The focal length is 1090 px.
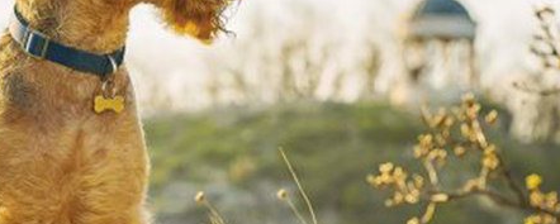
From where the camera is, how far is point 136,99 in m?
4.07

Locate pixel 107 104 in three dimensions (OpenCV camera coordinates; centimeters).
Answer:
(-61, -3, 382)

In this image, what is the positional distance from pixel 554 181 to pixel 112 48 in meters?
33.4

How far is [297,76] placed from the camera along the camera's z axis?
4988 centimetres

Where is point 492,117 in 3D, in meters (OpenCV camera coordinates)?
(1.08, 0.03, 5.53)

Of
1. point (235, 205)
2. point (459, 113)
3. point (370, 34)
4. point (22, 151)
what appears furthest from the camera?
point (370, 34)

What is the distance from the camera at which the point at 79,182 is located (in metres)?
3.76

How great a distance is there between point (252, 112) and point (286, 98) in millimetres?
3707

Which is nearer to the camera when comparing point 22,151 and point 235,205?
point 22,151

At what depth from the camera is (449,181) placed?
35936 mm

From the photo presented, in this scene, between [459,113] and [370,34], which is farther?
[370,34]

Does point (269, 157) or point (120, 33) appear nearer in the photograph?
point (120, 33)

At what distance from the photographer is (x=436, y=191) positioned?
6005 mm

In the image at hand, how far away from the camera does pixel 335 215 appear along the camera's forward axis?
114 feet

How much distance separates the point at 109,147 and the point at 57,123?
7.9 inches

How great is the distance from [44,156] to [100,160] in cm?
19

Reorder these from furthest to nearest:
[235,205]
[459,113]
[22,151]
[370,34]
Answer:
[370,34], [235,205], [459,113], [22,151]

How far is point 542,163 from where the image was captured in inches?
1470

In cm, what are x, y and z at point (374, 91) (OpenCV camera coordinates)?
(428, -92, 4944)

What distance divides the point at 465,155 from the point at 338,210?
29254 millimetres

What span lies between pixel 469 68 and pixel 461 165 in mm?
4641

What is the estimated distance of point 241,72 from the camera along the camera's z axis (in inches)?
1955

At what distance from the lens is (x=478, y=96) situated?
3536 cm
